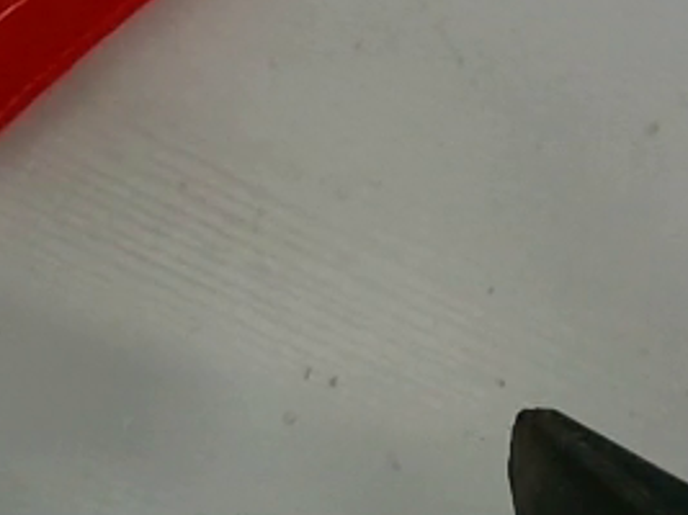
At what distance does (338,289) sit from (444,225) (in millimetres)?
37

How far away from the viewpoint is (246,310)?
0.277 metres

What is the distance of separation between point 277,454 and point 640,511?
7.28 inches

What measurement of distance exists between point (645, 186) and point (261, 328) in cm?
12.7

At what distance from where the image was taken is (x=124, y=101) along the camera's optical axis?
10.49 inches

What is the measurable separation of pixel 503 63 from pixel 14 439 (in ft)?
0.573

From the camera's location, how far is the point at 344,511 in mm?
286

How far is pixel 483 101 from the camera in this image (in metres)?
0.299

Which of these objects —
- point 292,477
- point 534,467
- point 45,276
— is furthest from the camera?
point 292,477

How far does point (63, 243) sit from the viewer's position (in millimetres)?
261

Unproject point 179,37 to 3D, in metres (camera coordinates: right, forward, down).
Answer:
(-0.045, 0.271, -0.059)

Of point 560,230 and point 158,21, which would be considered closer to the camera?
point 158,21

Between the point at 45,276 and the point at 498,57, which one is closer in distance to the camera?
the point at 45,276

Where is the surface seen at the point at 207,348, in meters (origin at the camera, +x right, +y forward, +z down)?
(-0.038, 0.274, 0.025)

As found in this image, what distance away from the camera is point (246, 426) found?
0.909ft

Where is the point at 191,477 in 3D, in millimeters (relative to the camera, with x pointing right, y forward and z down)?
(-42, 272, 61)

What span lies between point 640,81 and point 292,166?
0.368 feet

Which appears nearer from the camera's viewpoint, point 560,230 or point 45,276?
point 45,276

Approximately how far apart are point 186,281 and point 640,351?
142 mm

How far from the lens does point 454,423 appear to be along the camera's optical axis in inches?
11.68

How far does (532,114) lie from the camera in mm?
304

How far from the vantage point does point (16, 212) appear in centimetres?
25.8

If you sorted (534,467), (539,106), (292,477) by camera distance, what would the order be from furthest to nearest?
(539,106) → (292,477) → (534,467)
